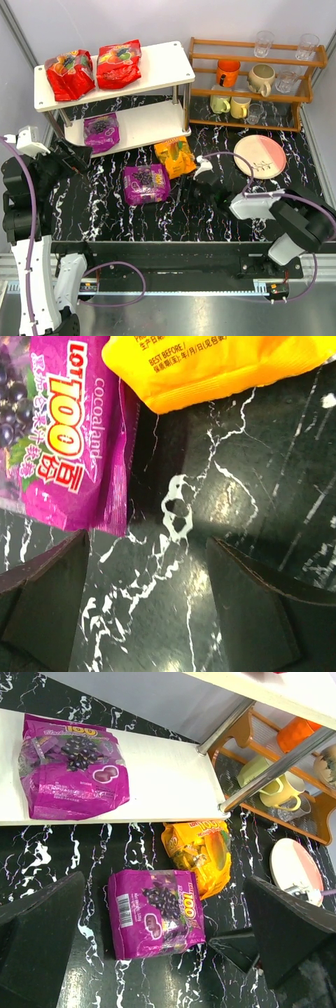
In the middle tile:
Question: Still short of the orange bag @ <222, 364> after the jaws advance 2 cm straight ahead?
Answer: Yes

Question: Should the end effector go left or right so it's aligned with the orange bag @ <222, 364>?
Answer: Right

